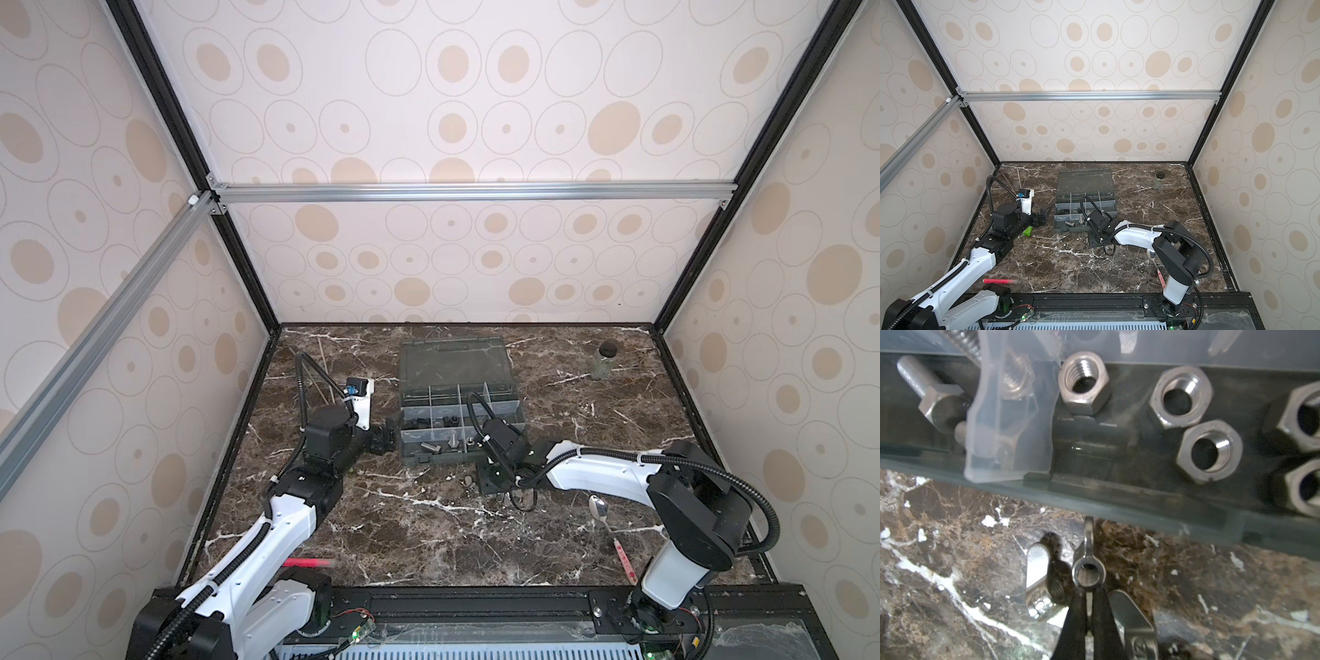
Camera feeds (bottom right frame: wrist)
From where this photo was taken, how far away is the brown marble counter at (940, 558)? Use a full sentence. The brown marble counter at (940, 558) sits 13.3 centimetres from the camera.
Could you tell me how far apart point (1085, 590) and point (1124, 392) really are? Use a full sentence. distance from point (1085, 590) to point (1124, 392) is roughly 9.6 centimetres
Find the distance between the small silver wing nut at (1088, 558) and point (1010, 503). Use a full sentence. The real-world distance between the small silver wing nut at (1088, 558) and point (1010, 503) is approximately 6.3 centimetres.
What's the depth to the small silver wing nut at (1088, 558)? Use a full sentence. The distance from the camera to the small silver wing nut at (1088, 558) comes out to 9.3 centimetres.
